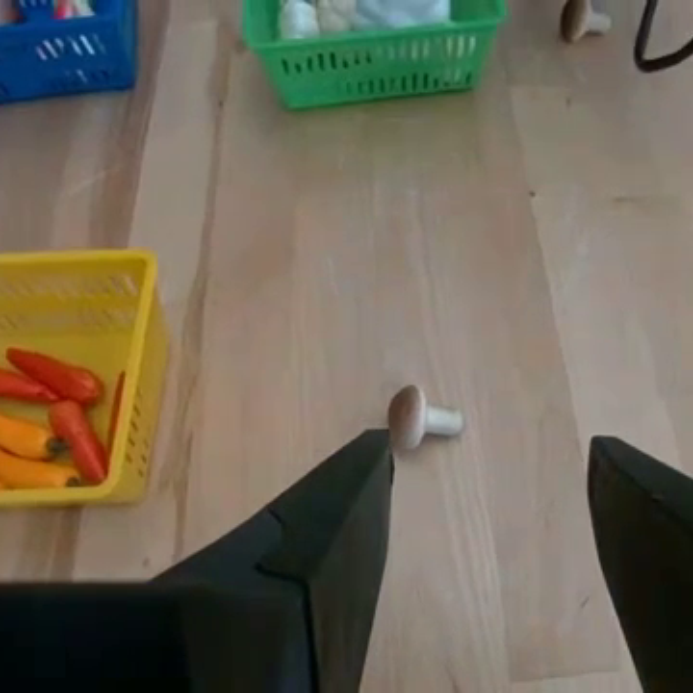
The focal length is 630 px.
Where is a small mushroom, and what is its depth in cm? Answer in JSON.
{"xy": [416, 420], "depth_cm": 28.3}
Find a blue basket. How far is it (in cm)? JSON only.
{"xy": [47, 56], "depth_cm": 37.7}
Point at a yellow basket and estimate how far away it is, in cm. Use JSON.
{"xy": [64, 305], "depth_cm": 30.2}
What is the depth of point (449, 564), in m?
0.277
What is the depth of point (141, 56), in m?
0.427
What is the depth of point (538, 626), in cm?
26.6
